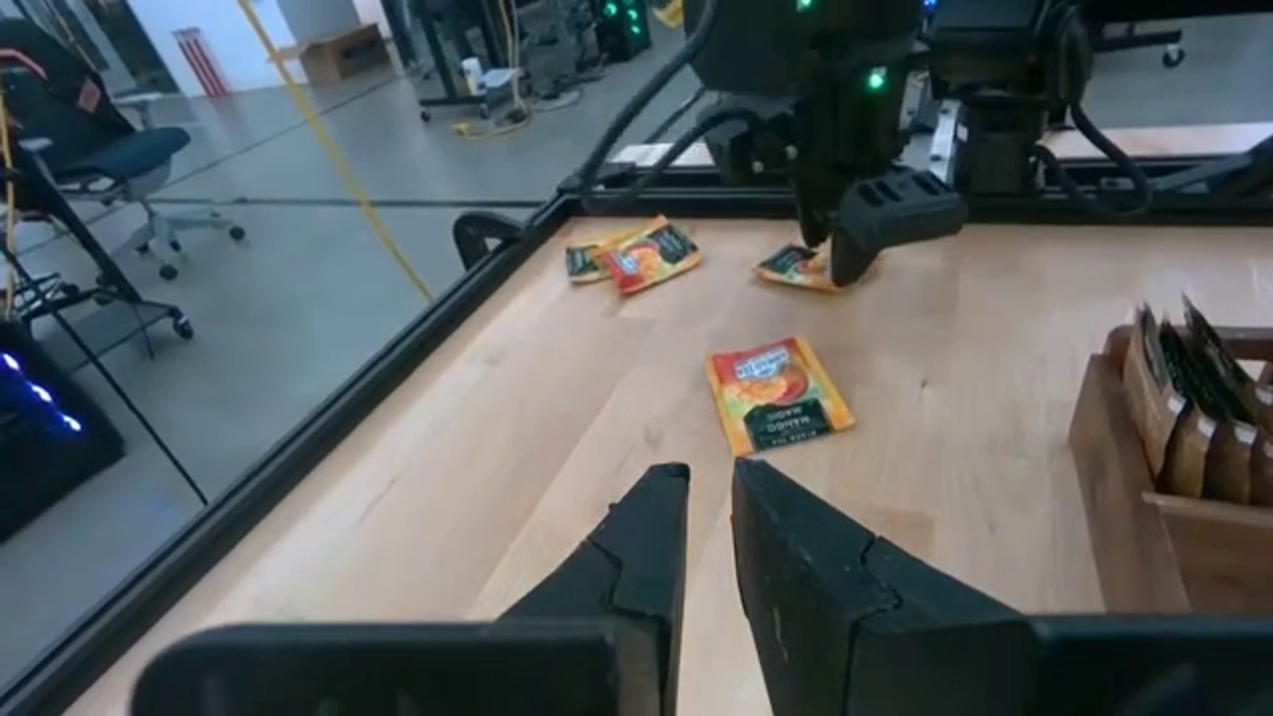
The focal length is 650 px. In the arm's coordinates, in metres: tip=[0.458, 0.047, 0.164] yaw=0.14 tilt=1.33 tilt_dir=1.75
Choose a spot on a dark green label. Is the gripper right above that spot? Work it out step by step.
Dark green label: pixel (780, 424)
Spot straight below the gripper: below the picture
Error right in the picture ≈ 0.041 m
Error up in the picture ≈ 0.190 m
Picture right, in the arm's axes = (cos(yaw), sin(yaw)) = (cos(0.14), sin(0.14)) = (0.990, 0.140)
Picture up, in the arm's axes = (-sin(yaw), cos(yaw)) = (-0.140, 0.990)
Move = error right * picture right + error up * picture up = 0.041 * (0.990, 0.140) + 0.190 * (-0.140, 0.990) = (0.014, 0.194) m
Goal = tip + move = (0.458, 0.047) + (0.014, 0.194) = (0.472, 0.241) m
Distance to move = sqrt(0.014^2 + 0.194^2) = 0.195 m
Lined up (within 0.02 m)? 0.195 >= 0.02, so no
